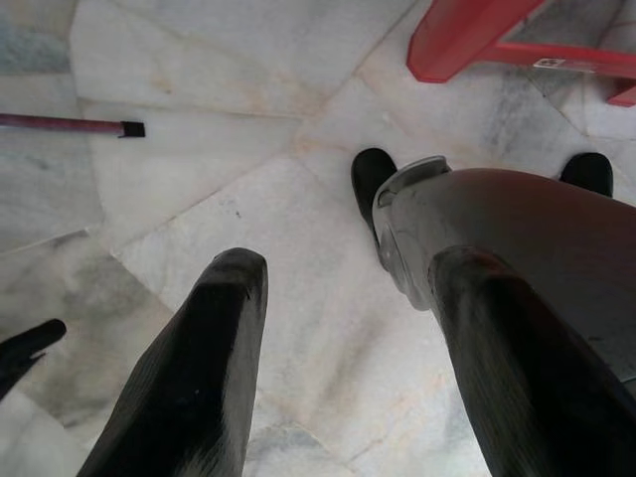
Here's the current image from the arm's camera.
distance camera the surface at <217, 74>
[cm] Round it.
59 cm
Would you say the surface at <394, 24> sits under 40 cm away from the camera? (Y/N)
N
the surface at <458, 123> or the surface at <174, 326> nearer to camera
the surface at <174, 326>
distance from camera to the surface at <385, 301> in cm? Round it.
64 cm
